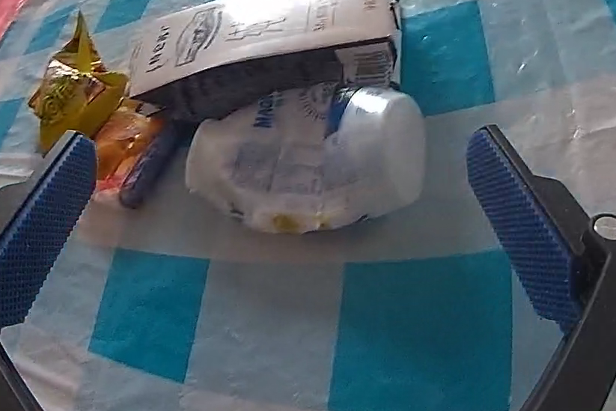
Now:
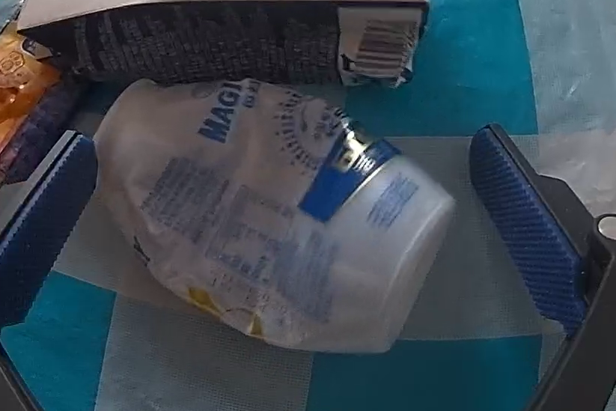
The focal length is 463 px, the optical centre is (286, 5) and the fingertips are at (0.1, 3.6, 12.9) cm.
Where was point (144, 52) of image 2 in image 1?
[221, 97]
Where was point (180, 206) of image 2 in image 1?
[254, 172]
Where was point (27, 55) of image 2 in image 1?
[139, 115]
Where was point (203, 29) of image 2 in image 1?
[256, 77]
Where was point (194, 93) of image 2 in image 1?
[247, 110]
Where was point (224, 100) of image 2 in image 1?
[264, 105]
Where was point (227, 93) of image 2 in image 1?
[265, 101]
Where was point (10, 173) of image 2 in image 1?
[132, 192]
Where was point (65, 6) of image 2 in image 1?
[162, 76]
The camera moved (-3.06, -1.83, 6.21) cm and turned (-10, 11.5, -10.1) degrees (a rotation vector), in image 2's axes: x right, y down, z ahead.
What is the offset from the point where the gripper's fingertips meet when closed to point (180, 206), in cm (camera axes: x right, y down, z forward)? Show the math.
In image 1: (254, 172)
Lens distortion: significant, but it mostly cancels in the depth
With the camera's turn undone = (254, 172) rotated by (10, -11.5, 10.1) degrees = (140, 74)
Disparity in y = 74 - 206 = -132 px
Pixels from centre = 74 - 5 = 69 px
Depth = (focal length * move down - pixels from centre * move ahead) / disparity = (463 * (-1.83) - 69 * 6.21) / (-132) = (-847.29 - 428.49) / (-132) = -1275.78 / (-132) = 9.7 cm
Right of the camera ≈ -2.4 cm
Down from the camera ≈ 4.6 cm
From the fingertips = (right, down, depth) - fingertips = (-2.4, 4.6, 9.7) - (0.1, 3.6, 12.9) = (-2.5, 1.0, -3.2) cm
Between the fingers? maybe
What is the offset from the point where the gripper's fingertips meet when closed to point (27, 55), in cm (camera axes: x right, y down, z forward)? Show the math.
In image 1: (139, 115)
Lens distortion: significant, but it mostly cancels in the depth
With the camera's turn undone = (139, 115) rotated by (10, -11.5, 10.1) degrees = (21, 1)
Disparity in y = 1 - 55 = -54 px
Pixels from centre = 1 - 5 = -4 px
Depth = (focal length * move down - pixels from centre * move ahead) / disparity = (463 * (-1.83) - (-4) * 6.21) / (-54) = (-847.29 - (-24.84)) / (-54) = -822.45 / (-54) = 15.2 cm
Right of the camera ≈ -9.7 cm
Down from the camera ≈ 1.9 cm
From the fingertips = (right, down, depth) - fingertips = (-9.7, 1.9, 15.2) - (0.1, 3.6, 12.9) = (-9.8, -1.7, 2.3) cm
Between the fingers? no
